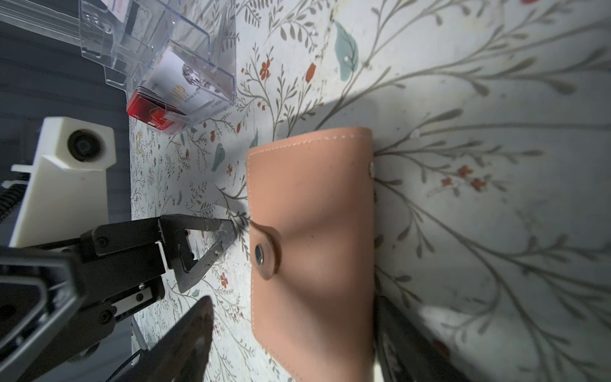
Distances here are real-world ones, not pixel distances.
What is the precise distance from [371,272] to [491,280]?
0.127ft

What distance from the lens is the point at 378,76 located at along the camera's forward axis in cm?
9.9

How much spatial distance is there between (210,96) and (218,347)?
0.235m

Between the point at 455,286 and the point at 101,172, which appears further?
the point at 101,172

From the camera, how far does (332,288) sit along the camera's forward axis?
8.3 cm

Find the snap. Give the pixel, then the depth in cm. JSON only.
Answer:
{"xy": [259, 255], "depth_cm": 10.7}

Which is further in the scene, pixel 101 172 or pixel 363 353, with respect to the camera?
pixel 101 172

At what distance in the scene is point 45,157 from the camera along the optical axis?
13.7 cm

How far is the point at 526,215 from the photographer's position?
66 mm

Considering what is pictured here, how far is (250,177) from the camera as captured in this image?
12.0 centimetres

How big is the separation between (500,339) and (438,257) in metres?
0.028

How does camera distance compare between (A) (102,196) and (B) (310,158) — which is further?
(A) (102,196)

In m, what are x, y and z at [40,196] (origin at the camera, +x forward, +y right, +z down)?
(0.138, -0.164, 0.006)

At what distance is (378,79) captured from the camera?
0.099 m

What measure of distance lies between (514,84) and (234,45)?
7.62 inches

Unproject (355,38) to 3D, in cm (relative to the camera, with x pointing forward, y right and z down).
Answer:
(10.7, 3.1, -6.9)

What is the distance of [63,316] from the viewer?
7.7cm

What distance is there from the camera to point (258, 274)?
11.3cm
